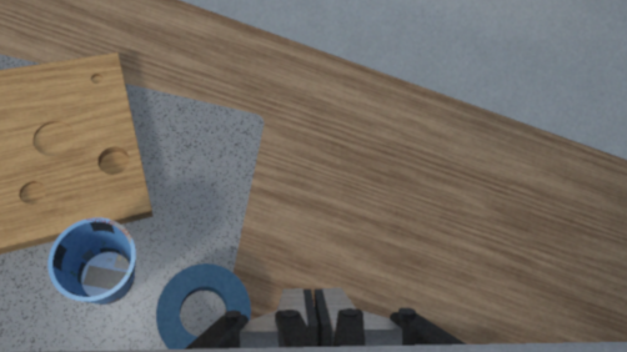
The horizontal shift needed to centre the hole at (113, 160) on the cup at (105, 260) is 8 cm.
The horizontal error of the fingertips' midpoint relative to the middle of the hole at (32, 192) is 18 cm.
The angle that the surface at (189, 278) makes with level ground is 0 deg.
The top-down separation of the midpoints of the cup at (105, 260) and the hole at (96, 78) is 15 cm.
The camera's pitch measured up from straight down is 25 deg.
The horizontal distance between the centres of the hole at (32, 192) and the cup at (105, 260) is 8 cm.
